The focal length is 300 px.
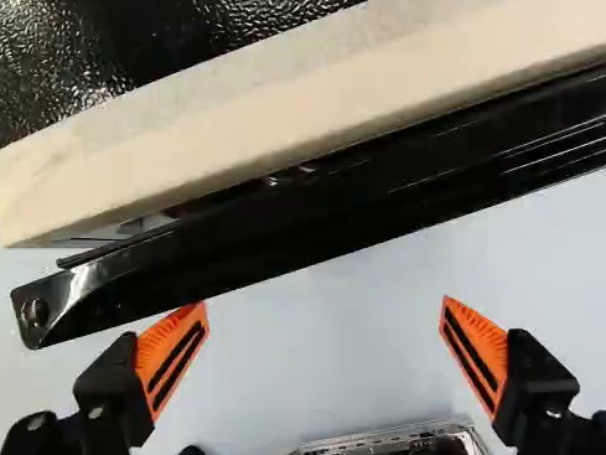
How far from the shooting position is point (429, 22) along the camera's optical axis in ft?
0.41

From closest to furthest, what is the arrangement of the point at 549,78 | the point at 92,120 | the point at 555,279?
the point at 549,78 → the point at 92,120 → the point at 555,279

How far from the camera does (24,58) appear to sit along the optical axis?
0.518 ft

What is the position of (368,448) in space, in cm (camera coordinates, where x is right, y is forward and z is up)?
(18.6, 79.6, -62.4)

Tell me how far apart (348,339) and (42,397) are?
43.38 inches

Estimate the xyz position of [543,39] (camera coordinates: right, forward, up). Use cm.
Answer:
(9.8, 11.7, 7.7)

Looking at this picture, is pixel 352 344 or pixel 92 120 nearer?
pixel 92 120

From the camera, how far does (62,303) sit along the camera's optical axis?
0.16m

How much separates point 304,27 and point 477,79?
7.8 centimetres

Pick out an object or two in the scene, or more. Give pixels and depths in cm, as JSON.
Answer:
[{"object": "fridge door", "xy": [283, 248], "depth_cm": 14.8}]

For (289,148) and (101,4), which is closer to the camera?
(289,148)

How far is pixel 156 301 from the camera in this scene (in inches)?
6.36

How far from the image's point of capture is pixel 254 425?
917 mm

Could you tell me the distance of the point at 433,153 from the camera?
0.13m

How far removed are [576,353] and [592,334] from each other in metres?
0.07

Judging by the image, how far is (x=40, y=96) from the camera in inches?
6.08

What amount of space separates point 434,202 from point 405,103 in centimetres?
4.8

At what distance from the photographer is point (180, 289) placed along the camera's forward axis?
15.9cm
